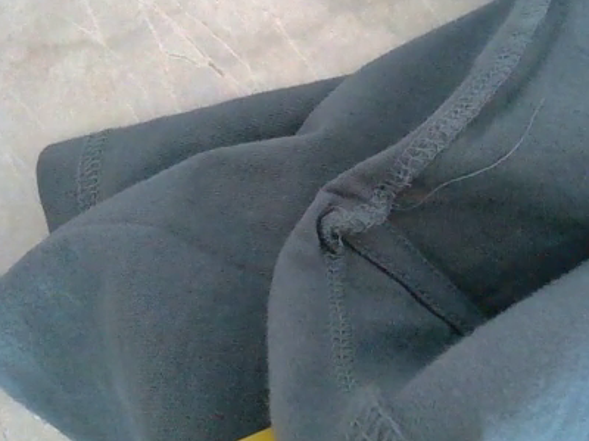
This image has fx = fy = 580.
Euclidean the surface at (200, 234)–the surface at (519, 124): 75 mm
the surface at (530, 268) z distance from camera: 131 mm
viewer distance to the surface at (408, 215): 127 mm
